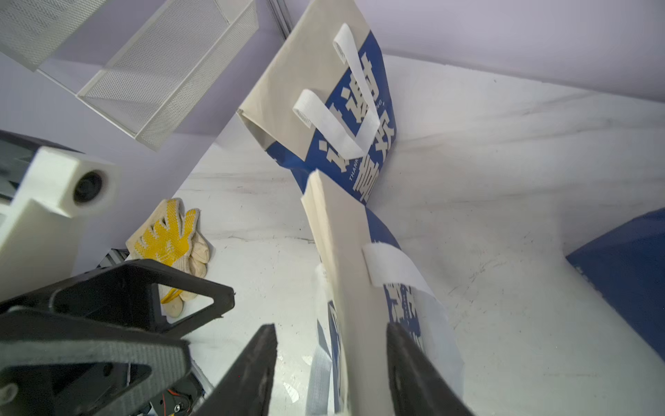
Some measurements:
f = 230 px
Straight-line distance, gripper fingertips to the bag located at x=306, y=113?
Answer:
0.209 m
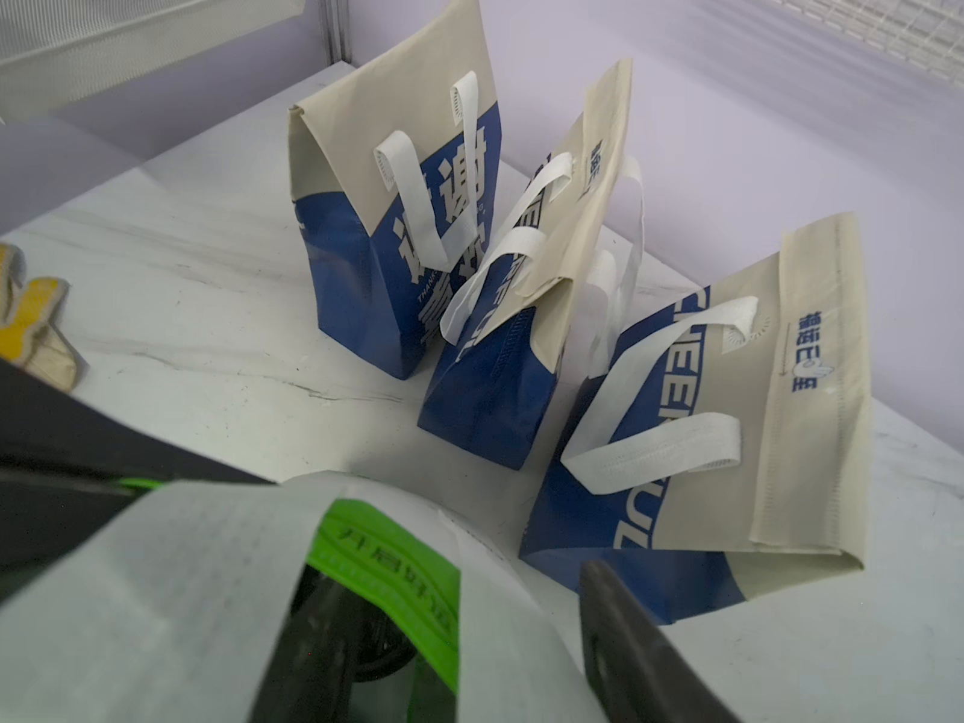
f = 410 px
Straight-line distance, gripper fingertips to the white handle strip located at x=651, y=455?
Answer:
0.162 m
